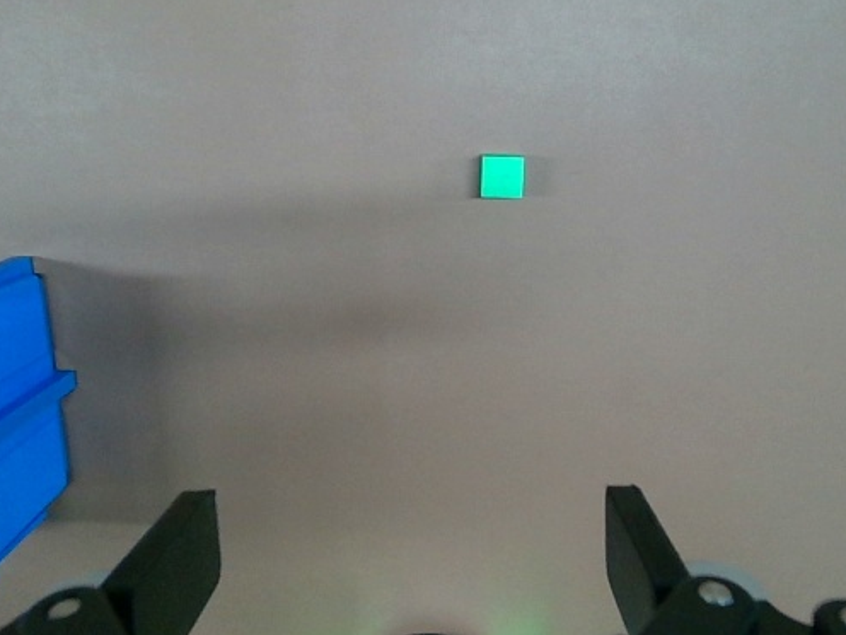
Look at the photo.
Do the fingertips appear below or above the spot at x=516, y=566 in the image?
above

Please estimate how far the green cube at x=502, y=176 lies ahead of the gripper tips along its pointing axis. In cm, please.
41.4cm

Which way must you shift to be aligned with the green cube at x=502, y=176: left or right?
right

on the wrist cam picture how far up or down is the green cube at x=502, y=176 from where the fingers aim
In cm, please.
up: 8.3cm

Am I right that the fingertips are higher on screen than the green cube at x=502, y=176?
no

